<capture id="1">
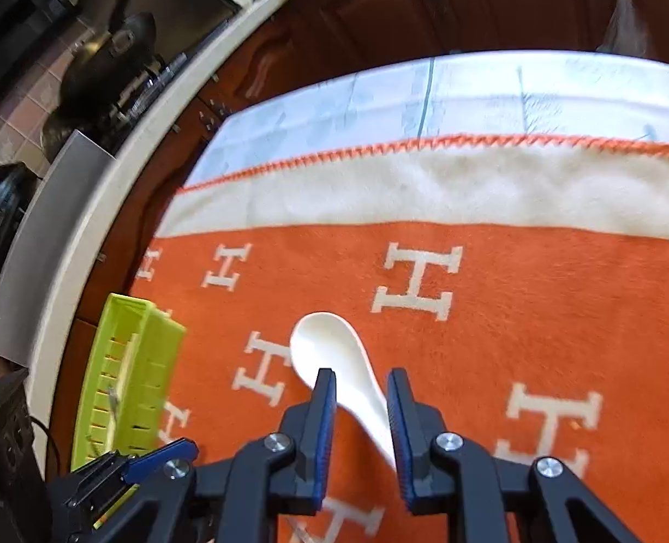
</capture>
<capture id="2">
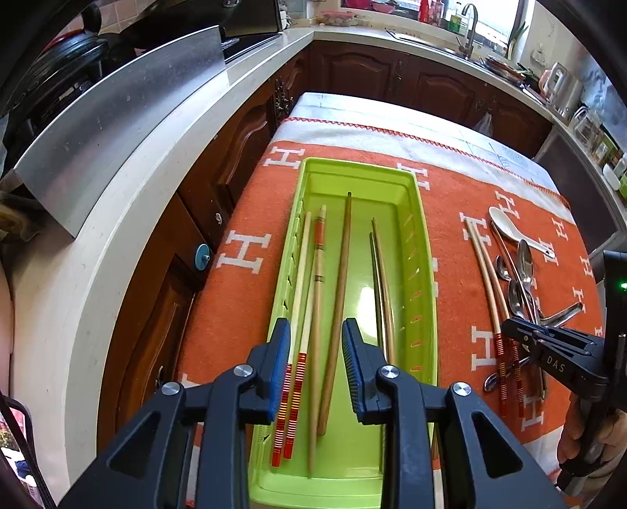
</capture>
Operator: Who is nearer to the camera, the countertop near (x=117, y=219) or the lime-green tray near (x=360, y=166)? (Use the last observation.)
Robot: the countertop
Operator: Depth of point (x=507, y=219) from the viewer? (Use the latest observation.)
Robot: 25.7 centimetres
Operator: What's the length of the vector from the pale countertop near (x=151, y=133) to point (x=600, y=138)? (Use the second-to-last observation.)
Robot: 54.6 centimetres
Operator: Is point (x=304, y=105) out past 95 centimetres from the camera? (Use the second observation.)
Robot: nope
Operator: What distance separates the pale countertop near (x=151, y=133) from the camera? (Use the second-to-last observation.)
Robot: 42.8 centimetres
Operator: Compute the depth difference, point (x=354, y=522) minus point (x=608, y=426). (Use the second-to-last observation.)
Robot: 4.0 centimetres
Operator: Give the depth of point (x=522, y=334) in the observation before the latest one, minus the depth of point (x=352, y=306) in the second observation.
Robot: -6.7 centimetres
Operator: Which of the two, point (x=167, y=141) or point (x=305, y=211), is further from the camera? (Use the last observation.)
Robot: point (x=305, y=211)
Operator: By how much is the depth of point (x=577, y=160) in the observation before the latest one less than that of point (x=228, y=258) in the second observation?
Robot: 6.7 centimetres
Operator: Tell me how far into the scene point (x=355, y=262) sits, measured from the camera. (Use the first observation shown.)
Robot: 21.3 centimetres
